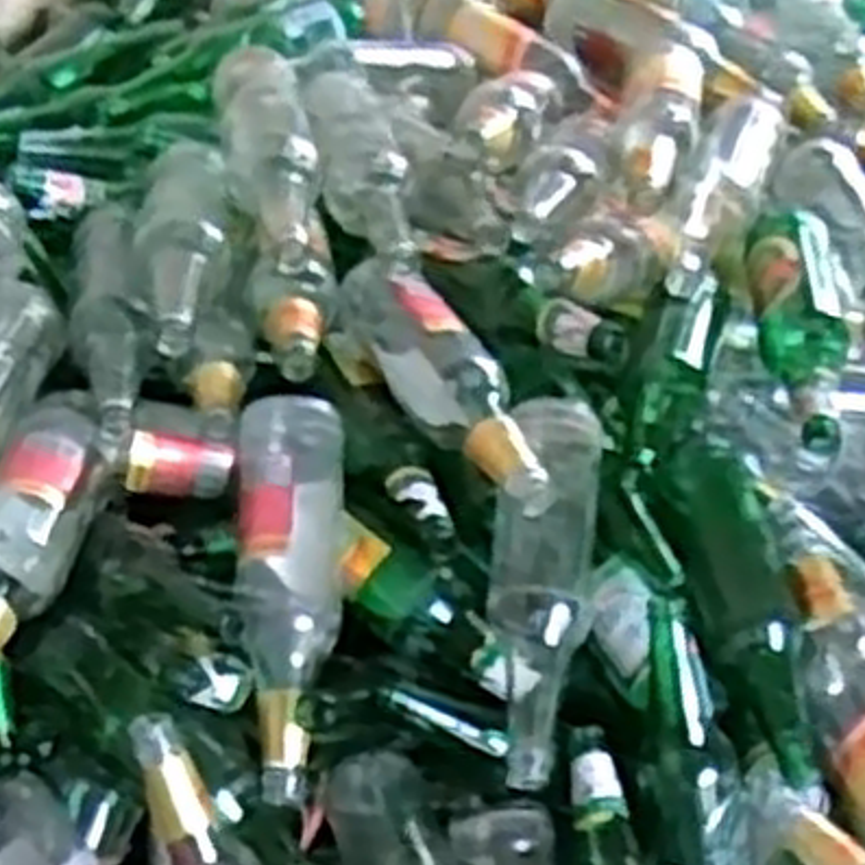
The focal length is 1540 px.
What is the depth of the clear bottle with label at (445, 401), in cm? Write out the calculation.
Edge pixels: (357, 265), (543, 508)
Real span ≈ 21.4 cm
Span in pixels = √((543 - 357)² + (508 - 265)²) = 306 px
Distance from the camera = focal length × real span / span in pixels = 1540 × 21.4 / 306 = 107.7 cm
